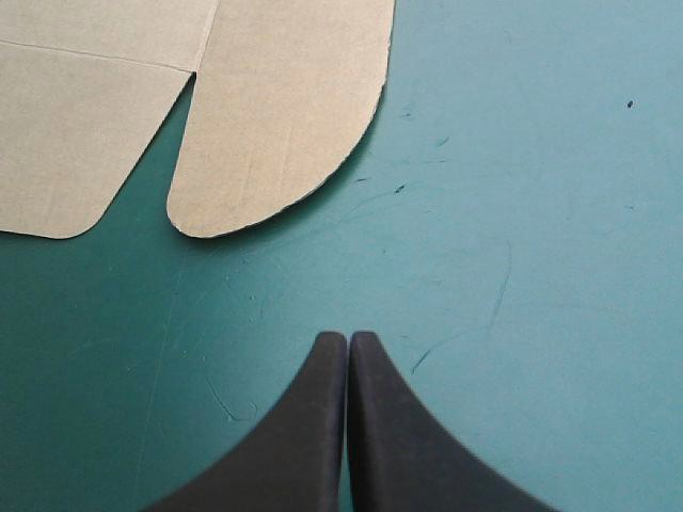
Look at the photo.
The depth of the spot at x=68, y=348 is 21.9 centimeters.
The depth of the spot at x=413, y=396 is 9.0 centimeters.
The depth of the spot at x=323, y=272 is 22.6 centimeters.
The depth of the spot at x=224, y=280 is 22.7 centimeters.
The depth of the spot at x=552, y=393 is 20.4 centimeters.
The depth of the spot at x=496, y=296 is 21.8 centimeters.
